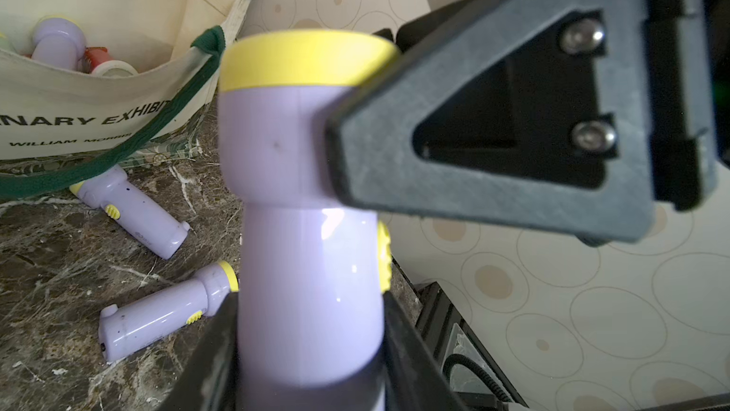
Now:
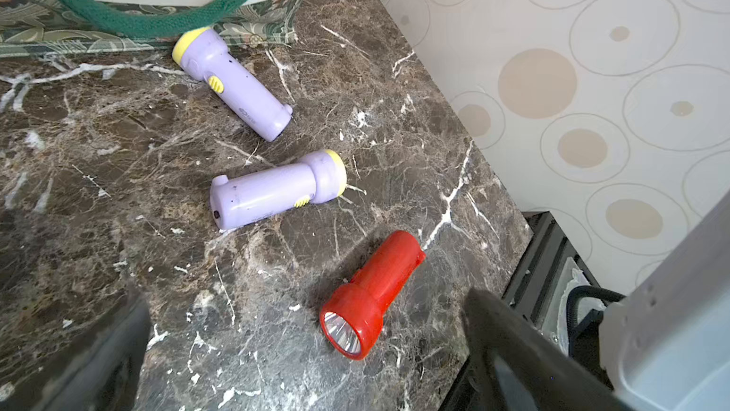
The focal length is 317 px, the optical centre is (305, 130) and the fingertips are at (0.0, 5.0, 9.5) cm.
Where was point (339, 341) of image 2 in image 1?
out of view
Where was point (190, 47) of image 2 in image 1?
[86, 182]
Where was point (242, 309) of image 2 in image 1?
out of view
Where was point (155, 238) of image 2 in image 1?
[32, 385]
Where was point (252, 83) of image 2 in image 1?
[149, 207]
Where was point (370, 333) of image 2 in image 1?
out of view
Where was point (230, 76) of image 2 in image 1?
[127, 203]
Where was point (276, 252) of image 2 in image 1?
[167, 374]
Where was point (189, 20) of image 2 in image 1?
[81, 173]
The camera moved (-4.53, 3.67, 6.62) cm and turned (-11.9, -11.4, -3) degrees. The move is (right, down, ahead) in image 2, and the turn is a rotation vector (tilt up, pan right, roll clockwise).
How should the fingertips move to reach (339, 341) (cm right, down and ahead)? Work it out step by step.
In image 1: out of view, so can't triangulate
Depth ≈ 26.0 cm
Right of the camera ≈ 2.8 cm
Down from the camera ≈ 16.2 cm
From the fingertips = (right, down, depth) − fingertips = (2.8, 16.2, 26.0) − (0.0, 5.0, 9.5) = (2.8, 11.2, 16.5) cm
Would the fingertips close on that exact spot? no
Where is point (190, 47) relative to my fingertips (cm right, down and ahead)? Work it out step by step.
In image 1: (86, 182)
Lens distortion: small, but non-square pixels can throw off triangulation
Depth ≈ 28.2 cm
Right of the camera ≈ -10.2 cm
Down from the camera ≈ -6.9 cm
From the fingertips = (right, down, depth) − fingertips = (-10.2, -6.9, 28.2) − (0.0, 5.0, 9.5) = (-10.2, -11.9, 18.7) cm
Would the fingertips close on that exact spot? no
